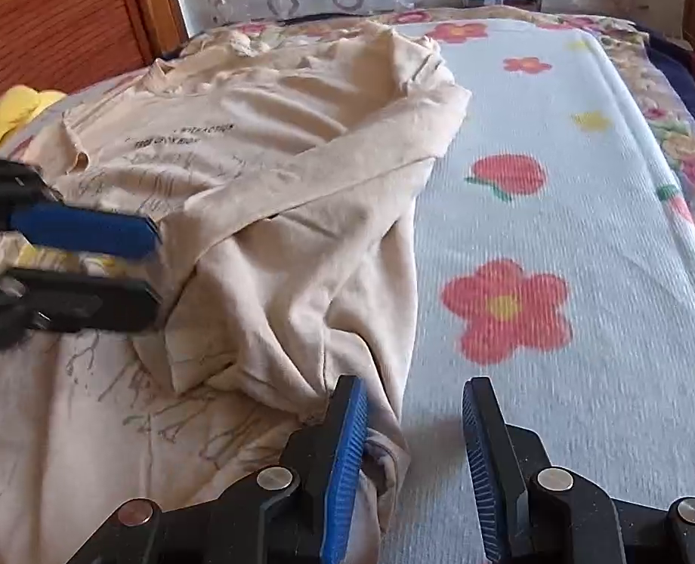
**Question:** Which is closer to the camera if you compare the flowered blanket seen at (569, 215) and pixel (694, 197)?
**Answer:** the flowered blanket seen at (569, 215)

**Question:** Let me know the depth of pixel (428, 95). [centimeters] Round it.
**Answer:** 21 cm

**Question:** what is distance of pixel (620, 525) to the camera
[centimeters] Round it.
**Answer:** 6 cm

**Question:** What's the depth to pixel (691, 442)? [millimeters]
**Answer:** 99 mm

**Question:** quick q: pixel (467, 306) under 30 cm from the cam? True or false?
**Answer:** true

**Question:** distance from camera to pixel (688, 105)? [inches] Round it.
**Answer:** 28 in

